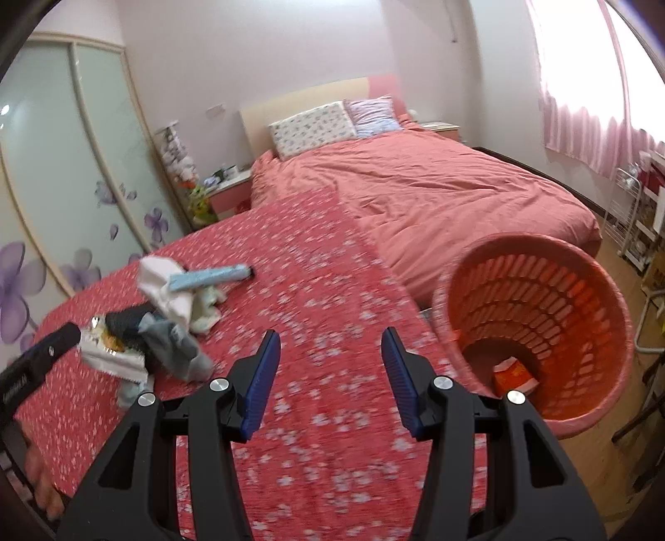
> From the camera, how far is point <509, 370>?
355 millimeters
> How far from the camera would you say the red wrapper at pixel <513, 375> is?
343 millimeters
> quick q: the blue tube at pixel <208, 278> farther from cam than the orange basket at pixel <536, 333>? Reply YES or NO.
NO
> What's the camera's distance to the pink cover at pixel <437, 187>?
1010 millimeters
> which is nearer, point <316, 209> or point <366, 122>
point <316, 209>
